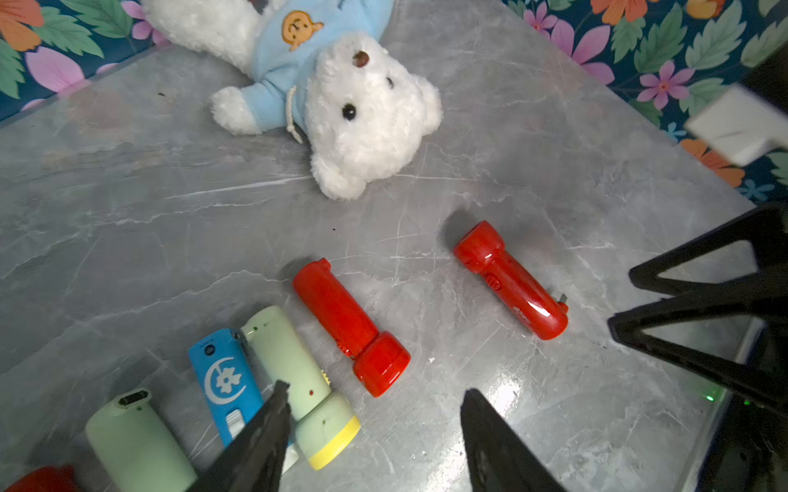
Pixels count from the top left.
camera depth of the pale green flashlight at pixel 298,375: 21.9 centimeters
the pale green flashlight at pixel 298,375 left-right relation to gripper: left
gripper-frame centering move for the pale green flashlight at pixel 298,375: 6.5 centimeters to the left, 9.5 centimeters down
